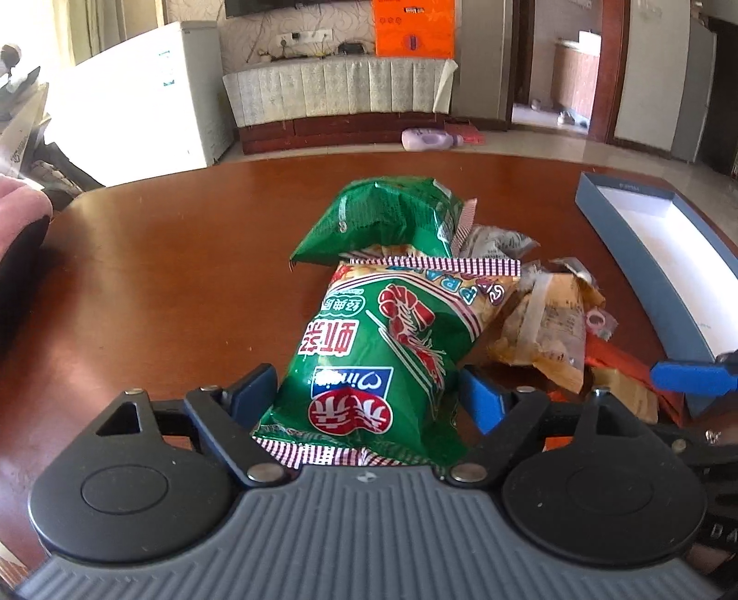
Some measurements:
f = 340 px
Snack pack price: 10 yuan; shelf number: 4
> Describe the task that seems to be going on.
A gripper seems to be picking up a green snack bag from a table.
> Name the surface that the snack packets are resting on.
A brown wooden table
> Depth of the surface at (278, 425) from the viewer? Give it in centimeters.
12.2 centimeters
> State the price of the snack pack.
The snack pack costs 10 yuan.
> Hey, which is nearer the camera, the surface at (210, 213) or the green prawn cracker bag @ (374, 351)?
The green prawn cracker bag @ (374, 351)
> How far does the brown table @ (162, 277) lie from the point of view of this shot? Give it in centimeters.
28.9 centimeters
> Say whether the surface at (236, 166) is located less than 20 centimeters from the camera that shot this. True or false?
False
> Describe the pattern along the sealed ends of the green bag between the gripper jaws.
Narrow dark red and white stripes
